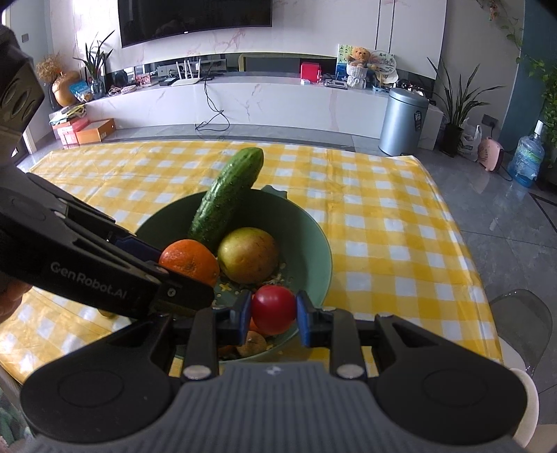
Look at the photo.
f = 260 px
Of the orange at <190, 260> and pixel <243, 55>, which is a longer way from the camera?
Pixel <243, 55>

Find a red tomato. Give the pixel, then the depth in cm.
<273, 308>, 13.6 centimeters

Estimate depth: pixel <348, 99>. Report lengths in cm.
143.8 centimeters

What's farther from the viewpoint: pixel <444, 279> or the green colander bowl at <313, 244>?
Pixel <444, 279>

